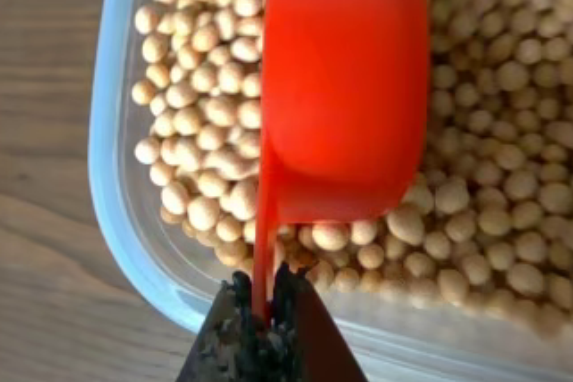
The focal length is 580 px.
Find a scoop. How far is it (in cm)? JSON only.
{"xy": [345, 11], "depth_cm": 9.6}
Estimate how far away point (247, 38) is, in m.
0.137
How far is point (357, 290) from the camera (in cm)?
12.9
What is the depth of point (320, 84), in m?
0.094
